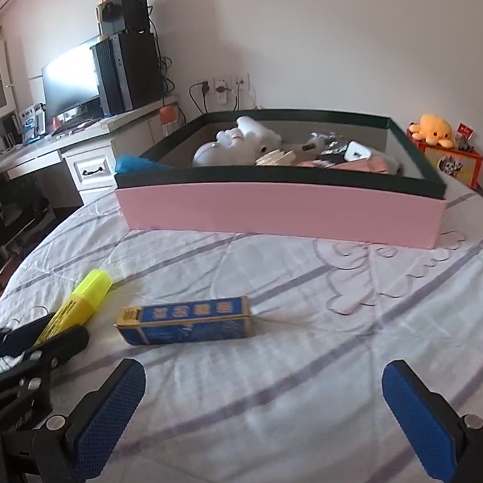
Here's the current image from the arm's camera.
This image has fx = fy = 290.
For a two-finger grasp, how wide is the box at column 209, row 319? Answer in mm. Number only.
22
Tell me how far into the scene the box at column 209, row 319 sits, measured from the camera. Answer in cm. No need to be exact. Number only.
15
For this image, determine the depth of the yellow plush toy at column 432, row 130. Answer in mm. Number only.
846
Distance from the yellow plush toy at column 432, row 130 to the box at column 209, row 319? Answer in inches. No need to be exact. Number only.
46
